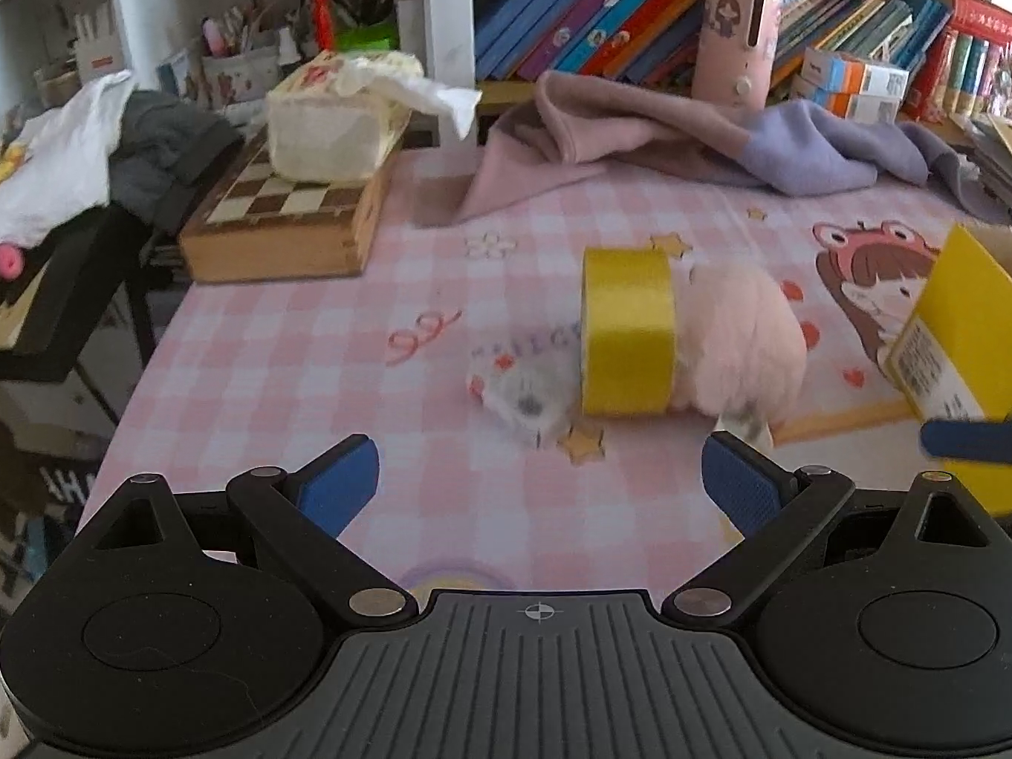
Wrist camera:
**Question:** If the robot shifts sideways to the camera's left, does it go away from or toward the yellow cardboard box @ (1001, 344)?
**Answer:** Away from.

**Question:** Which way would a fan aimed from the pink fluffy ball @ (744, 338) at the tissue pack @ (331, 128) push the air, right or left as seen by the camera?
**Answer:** Left.

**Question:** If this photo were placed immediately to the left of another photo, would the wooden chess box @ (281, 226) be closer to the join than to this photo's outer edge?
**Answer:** No.

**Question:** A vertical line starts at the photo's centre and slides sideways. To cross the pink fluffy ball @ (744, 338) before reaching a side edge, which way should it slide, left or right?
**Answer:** Right.

